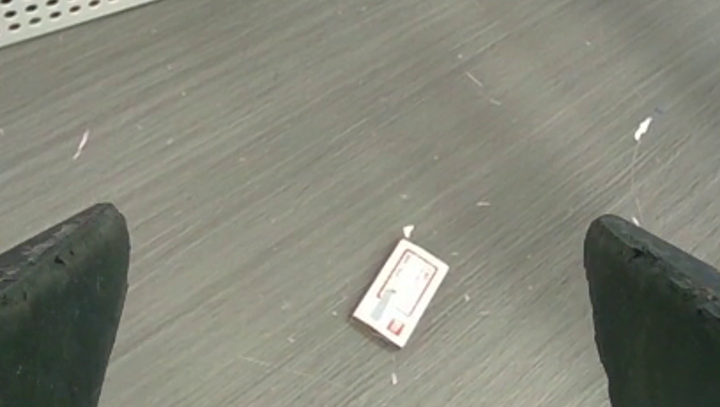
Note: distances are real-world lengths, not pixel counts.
Prompt: Distance, the spot at (138,76) to the spot at (535,406)?
Response: Estimated: 37 centimetres.

Prompt: Looking at this photo, what's the depth of the spot at (138,76)?
Response: It's 57 centimetres away.

Prompt: Range to the spot at (719,181)?
Response: 63 centimetres from the camera.

